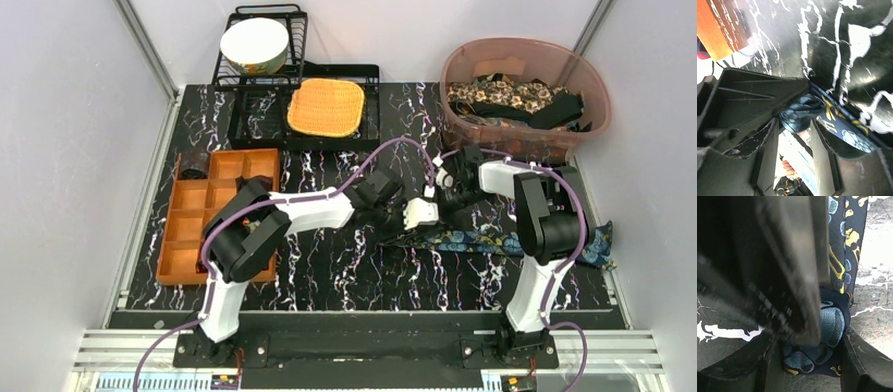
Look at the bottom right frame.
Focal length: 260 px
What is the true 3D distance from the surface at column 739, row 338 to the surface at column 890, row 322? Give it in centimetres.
9.1 cm

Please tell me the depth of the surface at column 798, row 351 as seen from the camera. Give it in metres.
0.121 m

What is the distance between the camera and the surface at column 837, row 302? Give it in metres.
0.121 m

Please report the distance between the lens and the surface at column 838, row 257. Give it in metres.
0.141 m

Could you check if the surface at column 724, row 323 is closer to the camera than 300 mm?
yep

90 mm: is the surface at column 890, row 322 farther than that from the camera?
yep

